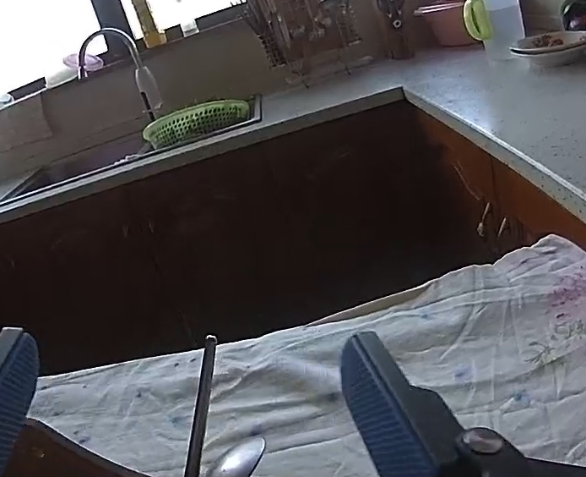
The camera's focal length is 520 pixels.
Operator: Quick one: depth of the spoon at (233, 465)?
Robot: Roughly 0.174 metres from the viewpoint.
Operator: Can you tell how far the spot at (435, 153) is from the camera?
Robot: It's about 1.081 metres away.
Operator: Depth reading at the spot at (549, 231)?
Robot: It's about 0.604 metres away.
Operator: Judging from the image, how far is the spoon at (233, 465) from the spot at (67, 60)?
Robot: Close to 1.800 metres.
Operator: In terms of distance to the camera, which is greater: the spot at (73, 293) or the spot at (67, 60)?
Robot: That's the spot at (67, 60).
